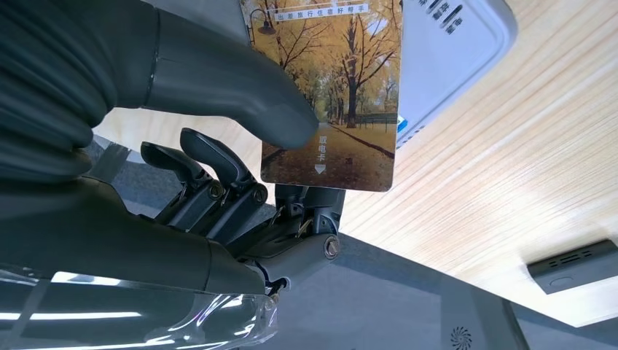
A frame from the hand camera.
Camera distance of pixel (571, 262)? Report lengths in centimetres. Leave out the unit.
31.8
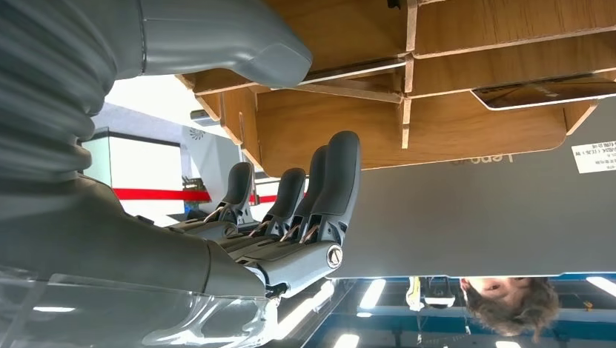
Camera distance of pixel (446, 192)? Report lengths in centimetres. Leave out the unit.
33.4
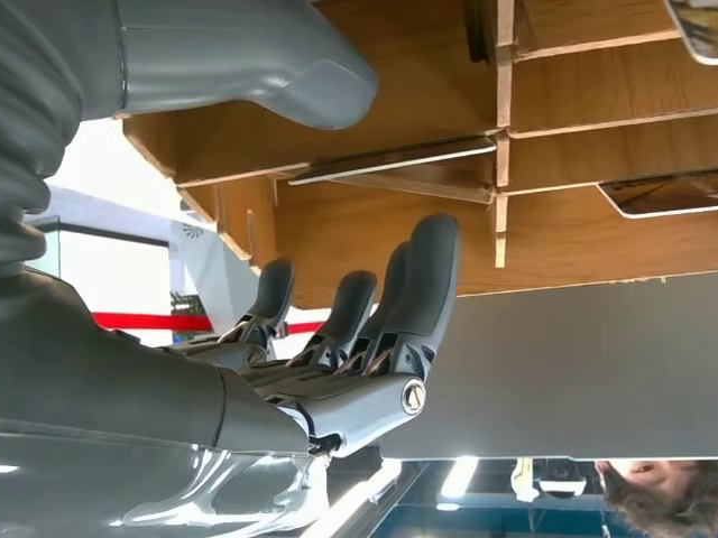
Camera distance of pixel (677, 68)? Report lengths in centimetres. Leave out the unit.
13.2
